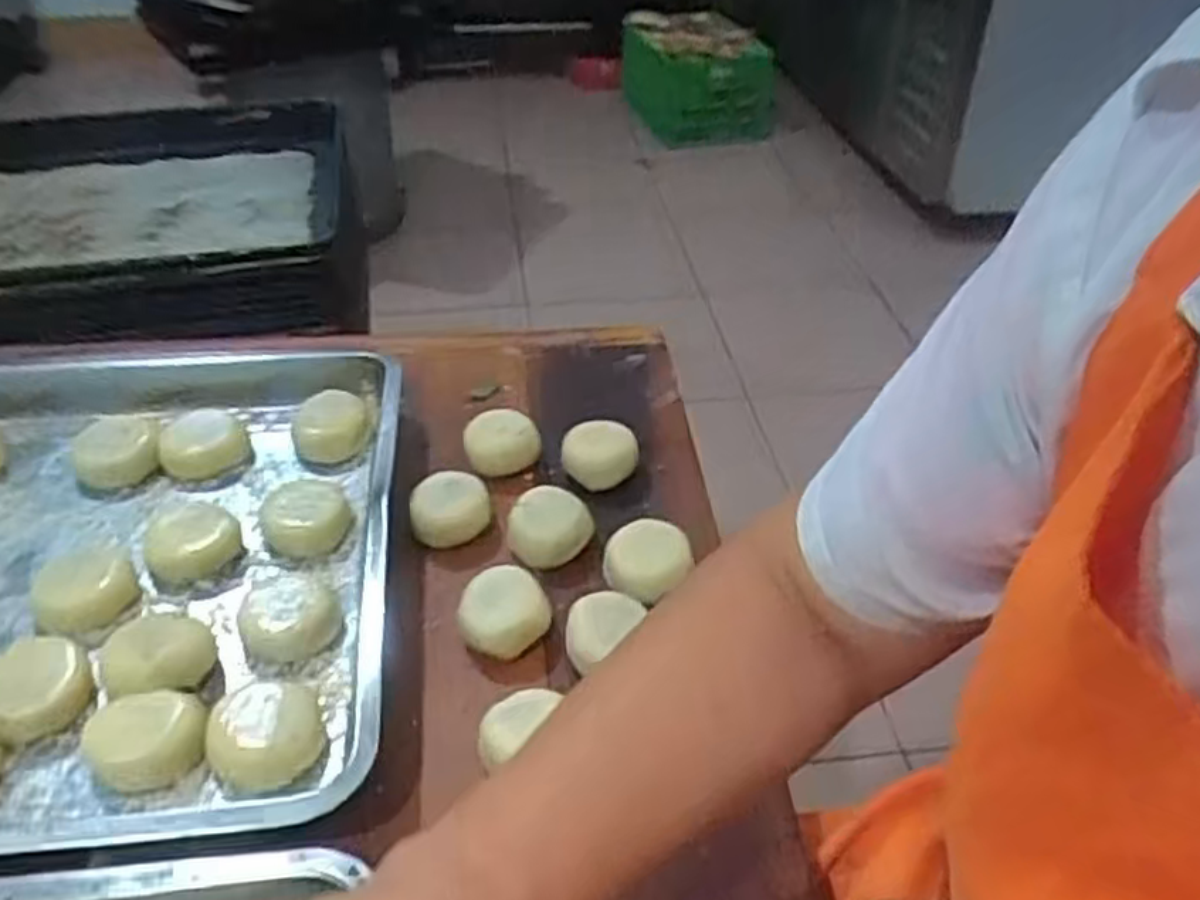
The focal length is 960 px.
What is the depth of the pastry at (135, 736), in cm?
48.5
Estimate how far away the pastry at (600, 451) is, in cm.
67.9
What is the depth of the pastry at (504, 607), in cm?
57.0
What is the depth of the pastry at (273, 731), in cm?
49.2
